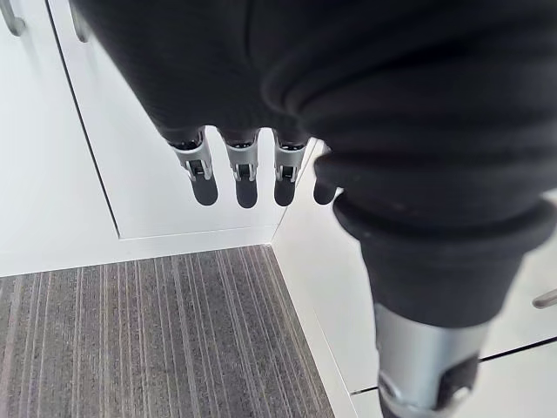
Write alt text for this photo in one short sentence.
A black and silver robotic hand hangs over a grey striped carpet beside white cabinets.
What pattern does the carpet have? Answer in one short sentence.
It has thin stripes in lighter and darker shades of grey.
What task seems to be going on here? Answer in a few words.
No clear task; the hand is empty
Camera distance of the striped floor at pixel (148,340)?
It's 57.8 centimetres away.
